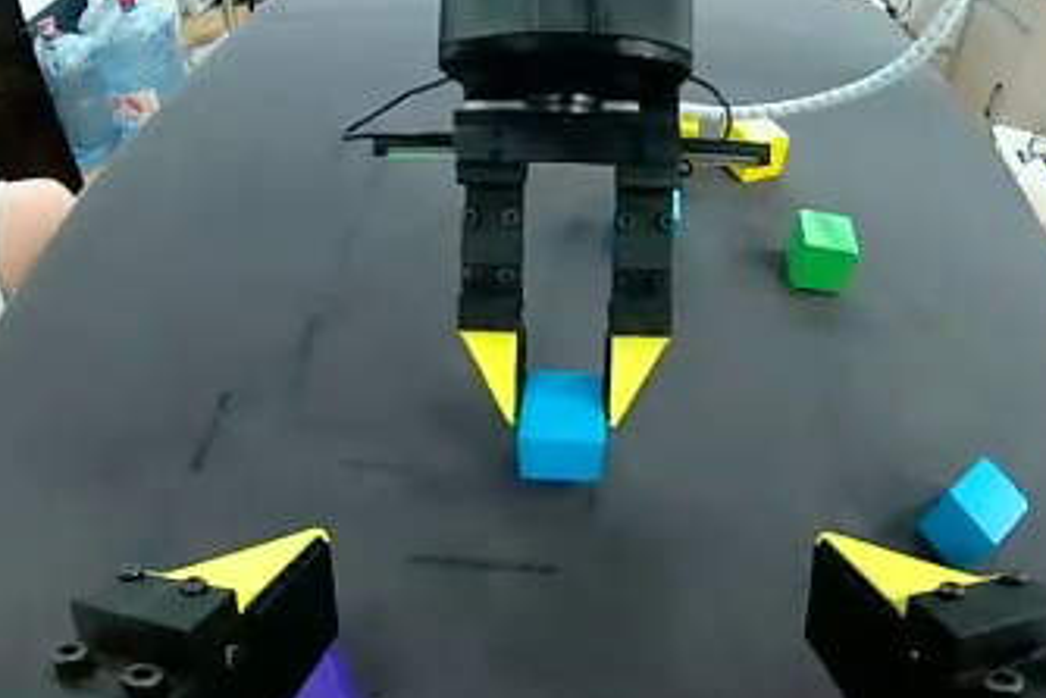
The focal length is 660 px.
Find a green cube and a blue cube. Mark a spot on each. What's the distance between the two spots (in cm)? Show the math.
Green cube: at (828, 242), depth ~ 31.4 cm
Blue cube: at (562, 411), depth ~ 23.2 cm
Offset across the image ~ 15.0 cm
Depth offset = 31.4 - 23.2 = 8.2 cm
Distance = sqrt(offset across the image**2 + depth offset**2) = sqrt(15.0**2 + 8.2**2) = 17.1 cm
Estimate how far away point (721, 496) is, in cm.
25.0
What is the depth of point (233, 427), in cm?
25.5
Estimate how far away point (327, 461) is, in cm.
24.9
